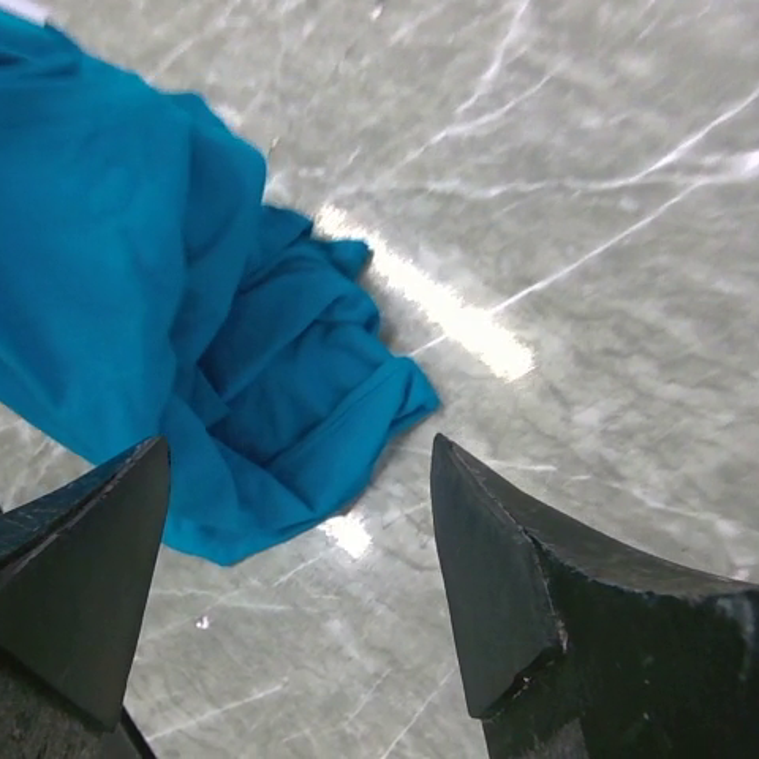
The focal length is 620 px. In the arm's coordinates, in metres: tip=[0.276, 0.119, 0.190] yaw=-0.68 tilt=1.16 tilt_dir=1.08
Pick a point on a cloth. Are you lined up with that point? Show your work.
Cloth: pixel (76, 220)
Where the gripper would land if lowered vertically: (455, 494)
Error right in the image ≈ -0.099 m
Error up in the image ≈ 0.092 m
Image right, in the arm's axes = (cos(yaw), sin(yaw)) = (cos(-0.68), sin(-0.68)) = (0.778, -0.629)
Image up, in the arm's axes = (-sin(yaw), cos(yaw)) = (0.629, 0.778)
Move = error right · image right + error up · image up = -0.099 · (0.778, -0.629) + 0.092 · (0.629, 0.778) = (-0.019, 0.134) m
Goal = tip + move = (0.276, 0.119) + (-0.019, 0.134) = (0.257, 0.253) m
Distance to move = √((-0.019)² + 0.134²) = 0.135 m
Lined up (within 0.02 m)? 0.135 ≥ 0.02, so no
